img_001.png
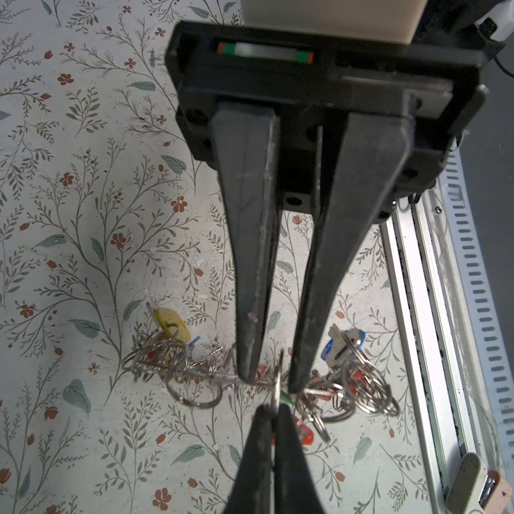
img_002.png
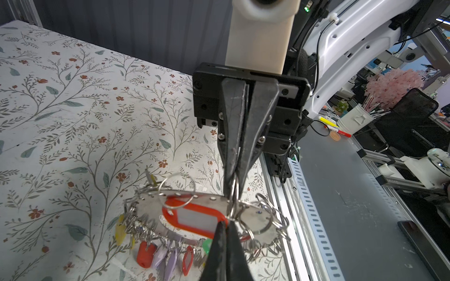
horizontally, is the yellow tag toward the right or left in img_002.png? Left.
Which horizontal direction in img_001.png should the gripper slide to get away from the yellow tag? Right.
